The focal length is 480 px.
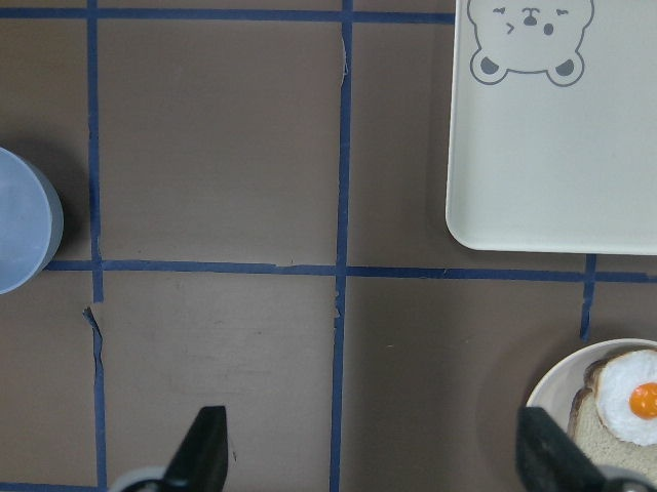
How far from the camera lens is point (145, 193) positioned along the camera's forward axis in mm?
463

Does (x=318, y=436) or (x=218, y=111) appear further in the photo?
(x=318, y=436)

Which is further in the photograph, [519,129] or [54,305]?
[54,305]

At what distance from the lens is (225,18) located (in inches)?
17.52

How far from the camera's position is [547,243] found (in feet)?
1.493

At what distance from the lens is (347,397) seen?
0.478m

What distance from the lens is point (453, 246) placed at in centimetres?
46.1

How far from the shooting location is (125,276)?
1.545 ft

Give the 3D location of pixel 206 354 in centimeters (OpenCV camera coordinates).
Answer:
(-12.5, 10.7, 47.7)

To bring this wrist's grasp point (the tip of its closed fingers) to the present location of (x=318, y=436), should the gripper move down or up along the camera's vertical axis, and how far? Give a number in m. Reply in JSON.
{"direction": "down", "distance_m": 0.134}

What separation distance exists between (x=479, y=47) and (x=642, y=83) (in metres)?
0.154

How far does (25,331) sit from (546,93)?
559 mm

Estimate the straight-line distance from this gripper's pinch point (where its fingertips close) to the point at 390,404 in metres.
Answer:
0.336

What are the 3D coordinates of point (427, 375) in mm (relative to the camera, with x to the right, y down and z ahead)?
(96, 127, 474)

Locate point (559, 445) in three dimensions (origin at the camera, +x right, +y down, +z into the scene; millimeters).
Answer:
(58, 50, 120)

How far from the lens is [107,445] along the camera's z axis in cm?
48.9

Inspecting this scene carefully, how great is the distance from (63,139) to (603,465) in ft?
2.016

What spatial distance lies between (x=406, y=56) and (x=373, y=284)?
0.218 meters

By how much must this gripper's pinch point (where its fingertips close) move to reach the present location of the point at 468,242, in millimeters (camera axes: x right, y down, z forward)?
(118, -63, 291)

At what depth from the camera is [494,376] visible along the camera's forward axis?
1.551ft

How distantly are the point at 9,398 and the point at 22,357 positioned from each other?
47 millimetres

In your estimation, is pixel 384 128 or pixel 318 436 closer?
pixel 384 128

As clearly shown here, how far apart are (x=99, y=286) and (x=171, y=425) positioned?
0.523ft

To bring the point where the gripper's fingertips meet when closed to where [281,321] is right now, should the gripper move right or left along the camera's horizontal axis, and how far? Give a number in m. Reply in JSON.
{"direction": "left", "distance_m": 0.061}

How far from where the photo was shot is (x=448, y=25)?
0.441 metres
